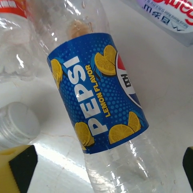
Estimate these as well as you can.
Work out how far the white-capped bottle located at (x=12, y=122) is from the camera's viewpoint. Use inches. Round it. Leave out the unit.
5

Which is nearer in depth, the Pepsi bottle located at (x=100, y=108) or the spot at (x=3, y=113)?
Pepsi bottle located at (x=100, y=108)

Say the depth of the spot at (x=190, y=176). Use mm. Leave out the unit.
84

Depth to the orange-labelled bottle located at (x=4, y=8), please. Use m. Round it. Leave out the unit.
0.12

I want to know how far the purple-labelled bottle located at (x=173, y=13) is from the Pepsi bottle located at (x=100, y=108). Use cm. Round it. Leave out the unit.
9

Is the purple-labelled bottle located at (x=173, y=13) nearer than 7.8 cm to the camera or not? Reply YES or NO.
NO

